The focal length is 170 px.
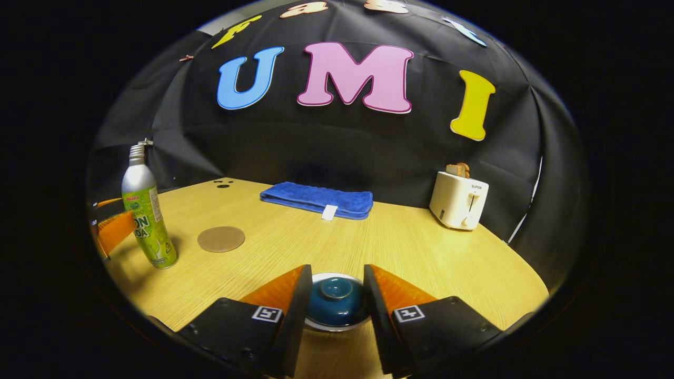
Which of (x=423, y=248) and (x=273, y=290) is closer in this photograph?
(x=273, y=290)

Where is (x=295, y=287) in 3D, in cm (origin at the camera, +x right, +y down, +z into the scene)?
(-3.0, 7.5, 9.9)

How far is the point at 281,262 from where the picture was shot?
226mm

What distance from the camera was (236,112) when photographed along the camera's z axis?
0.53 m

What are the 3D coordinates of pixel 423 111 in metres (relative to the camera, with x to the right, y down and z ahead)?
(0.279, -0.305, 0.437)

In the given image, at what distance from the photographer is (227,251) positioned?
8.60 inches

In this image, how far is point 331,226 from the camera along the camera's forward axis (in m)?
0.39

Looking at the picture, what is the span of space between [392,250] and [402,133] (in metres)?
0.41

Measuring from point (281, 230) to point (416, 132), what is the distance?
51.4 centimetres

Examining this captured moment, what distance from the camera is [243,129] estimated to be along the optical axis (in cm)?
56.5

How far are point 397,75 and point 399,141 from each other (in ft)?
0.87

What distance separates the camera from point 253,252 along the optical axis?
0.24 meters

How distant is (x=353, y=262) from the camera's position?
250mm

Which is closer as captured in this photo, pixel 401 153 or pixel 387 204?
pixel 401 153

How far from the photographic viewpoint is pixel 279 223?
0.36 m

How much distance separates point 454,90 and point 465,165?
299 mm

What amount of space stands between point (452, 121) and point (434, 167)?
20.3 cm

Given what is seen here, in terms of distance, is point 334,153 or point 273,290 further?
point 334,153

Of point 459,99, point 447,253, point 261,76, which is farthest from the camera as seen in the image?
point 261,76

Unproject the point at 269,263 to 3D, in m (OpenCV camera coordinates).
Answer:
(-0.102, 0.119, 0.217)

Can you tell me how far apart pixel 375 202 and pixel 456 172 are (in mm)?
322

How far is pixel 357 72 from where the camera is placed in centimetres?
40.9

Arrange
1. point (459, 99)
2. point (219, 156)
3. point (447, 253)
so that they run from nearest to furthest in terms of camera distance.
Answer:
point (447, 253)
point (459, 99)
point (219, 156)
